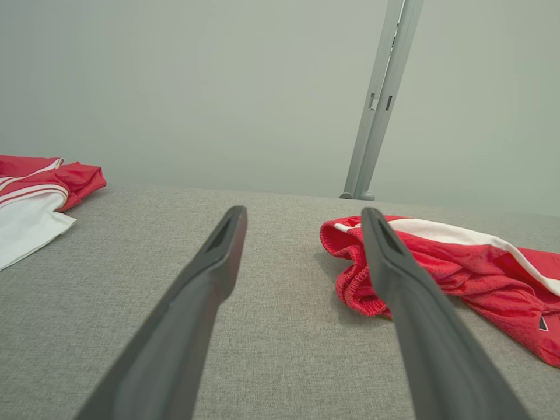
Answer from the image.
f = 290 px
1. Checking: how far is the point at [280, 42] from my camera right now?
23.0 in, roughly.
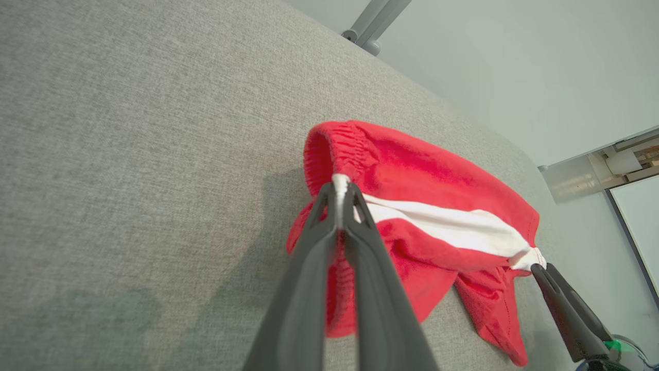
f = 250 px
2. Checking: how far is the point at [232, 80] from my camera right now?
6.4 in, roughly.
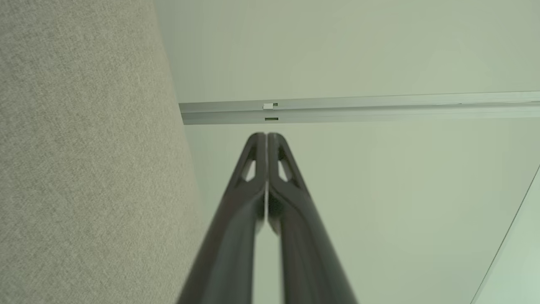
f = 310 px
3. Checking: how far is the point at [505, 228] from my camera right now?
39.2 in, roughly.
